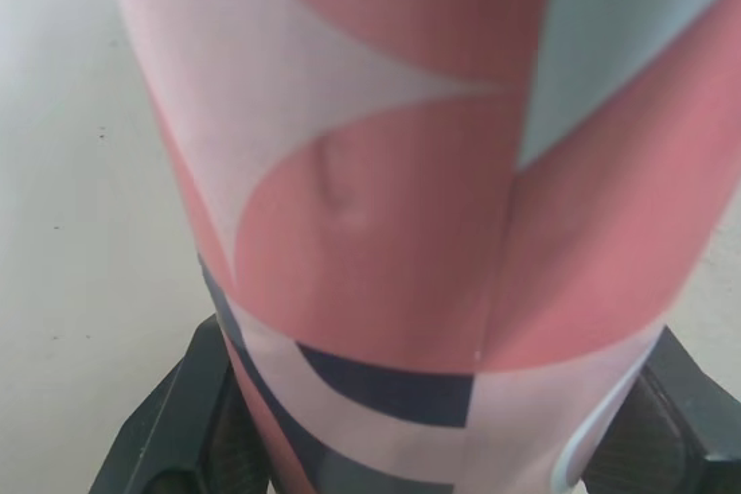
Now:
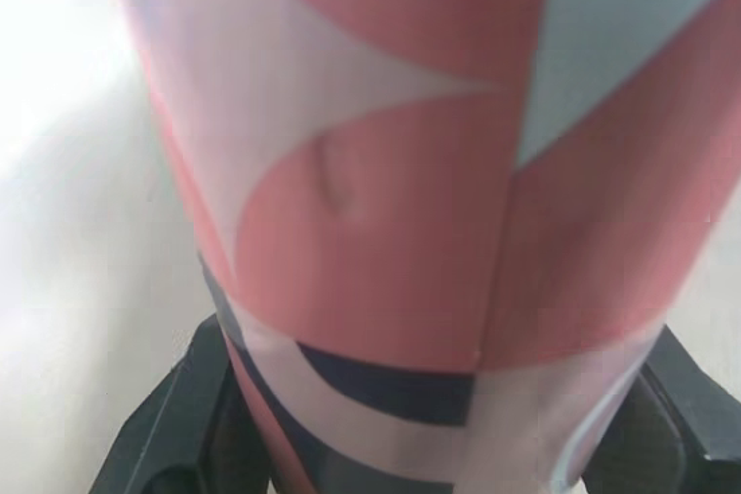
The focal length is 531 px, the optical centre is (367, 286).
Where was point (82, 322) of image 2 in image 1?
[32, 272]
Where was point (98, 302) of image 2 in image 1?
[47, 249]
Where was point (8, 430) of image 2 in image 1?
out of view
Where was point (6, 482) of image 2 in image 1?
out of view
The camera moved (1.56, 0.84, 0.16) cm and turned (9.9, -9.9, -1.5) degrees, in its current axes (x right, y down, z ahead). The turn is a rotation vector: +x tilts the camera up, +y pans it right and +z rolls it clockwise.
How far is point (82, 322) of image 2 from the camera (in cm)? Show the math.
Same point in image 1: (32, 272)
Lens distortion: small
Corrected for the turn = (32, 272) rotated by (-9.9, 9.9, 1.5) degrees = (146, 355)
Shift in x = 146 - 82 = 64 px
Pixels from centre = 146 - 367 = -221 px
Depth = (focal length * move right - pixels from centre * move ahead) / shift = (531 * 1.56 - (-221) * 0.16) / 64 = (828.36 - (-35.36)) / 64 = 863.72 / 64 = 13.5 cm
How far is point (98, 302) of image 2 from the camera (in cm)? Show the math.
Same point in image 1: (47, 249)
Lens distortion: small
Corrected for the turn = (47, 249) rotated by (-9.9, 9.9, 1.5) degrees = (161, 334)
Shift in x = 161 - 98 = 63 px
Pixels from centre = 161 - 367 = -206 px
Depth = (focal length * move right - pixels from centre * move ahead) / shift = (531 * 1.56 - (-206) * 0.16) / 63 = (828.36 - (-32.96)) / 63 = 861.32 / 63 = 13.7 cm
